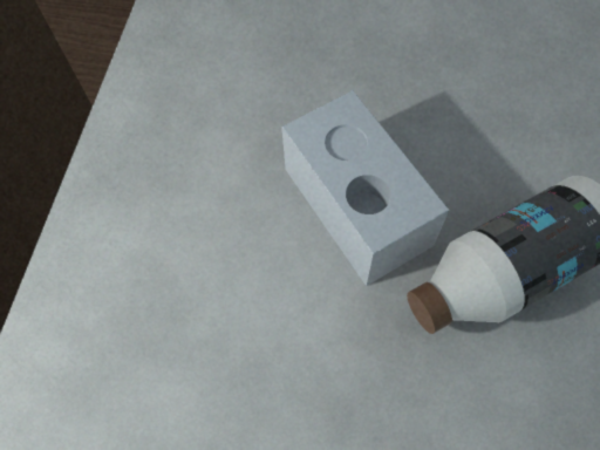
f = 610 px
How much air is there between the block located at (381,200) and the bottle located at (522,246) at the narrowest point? Around 0.012 m
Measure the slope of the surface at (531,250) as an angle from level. Around 11°
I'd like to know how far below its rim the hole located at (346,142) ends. Around 0.003 m
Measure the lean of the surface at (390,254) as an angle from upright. Around 0°
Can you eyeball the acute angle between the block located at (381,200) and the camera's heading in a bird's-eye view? Around 28°
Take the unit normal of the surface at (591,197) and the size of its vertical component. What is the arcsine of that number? Around 81°
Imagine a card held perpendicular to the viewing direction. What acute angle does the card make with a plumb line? Around 64°
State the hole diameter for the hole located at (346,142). Around 0.029 m
